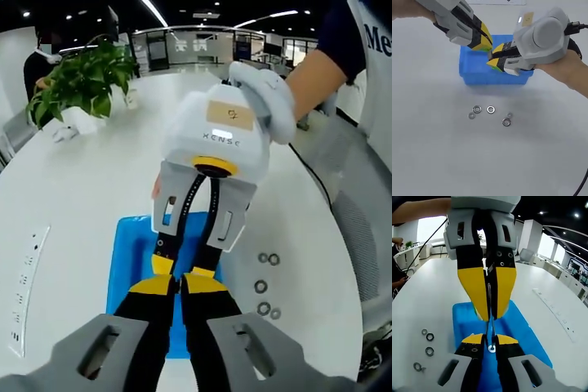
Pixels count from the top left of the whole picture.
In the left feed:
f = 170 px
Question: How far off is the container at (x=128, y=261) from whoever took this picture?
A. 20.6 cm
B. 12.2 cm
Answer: A. 20.6 cm

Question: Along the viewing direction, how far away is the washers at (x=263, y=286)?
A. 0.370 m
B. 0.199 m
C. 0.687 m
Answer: B. 0.199 m

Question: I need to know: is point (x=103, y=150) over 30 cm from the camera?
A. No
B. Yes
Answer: B. Yes

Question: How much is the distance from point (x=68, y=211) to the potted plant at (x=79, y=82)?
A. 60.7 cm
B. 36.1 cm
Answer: B. 36.1 cm

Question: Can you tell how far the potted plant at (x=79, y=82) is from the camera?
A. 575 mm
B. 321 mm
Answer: B. 321 mm

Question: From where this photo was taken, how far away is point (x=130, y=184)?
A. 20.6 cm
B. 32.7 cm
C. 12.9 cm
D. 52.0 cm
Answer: B. 32.7 cm

